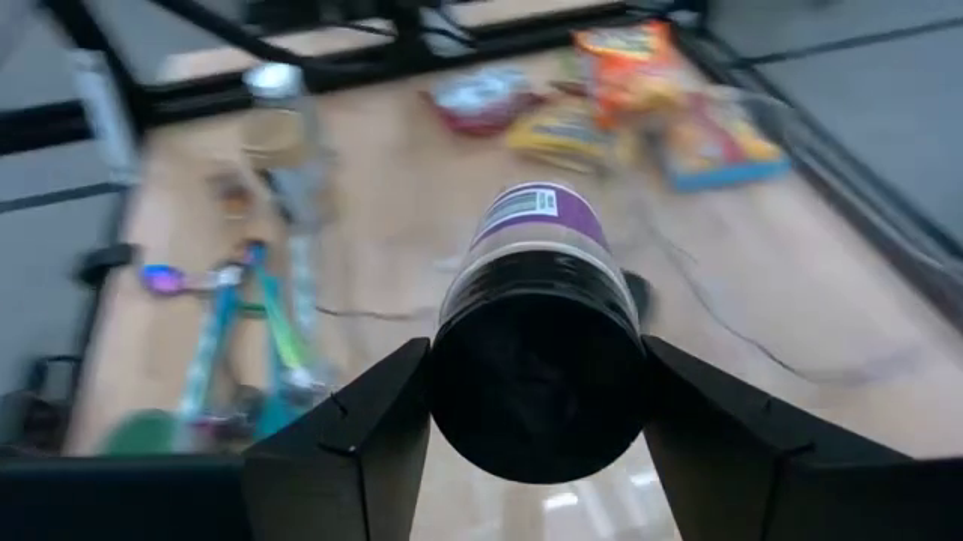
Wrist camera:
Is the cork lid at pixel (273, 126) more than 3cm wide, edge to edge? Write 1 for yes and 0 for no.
1

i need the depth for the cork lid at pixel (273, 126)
43.4cm

